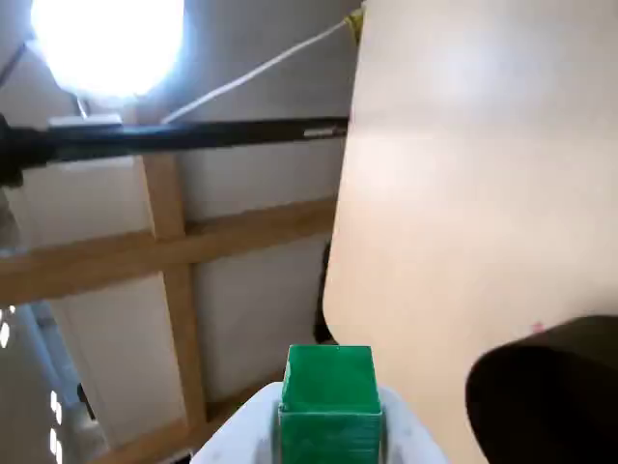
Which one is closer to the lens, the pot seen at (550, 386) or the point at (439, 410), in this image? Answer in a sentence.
The pot seen at (550, 386) is closer.
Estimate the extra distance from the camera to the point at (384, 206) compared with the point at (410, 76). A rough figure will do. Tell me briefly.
About 58 millimetres.
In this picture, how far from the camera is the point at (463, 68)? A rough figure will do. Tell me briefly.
Depth: 259 millimetres.
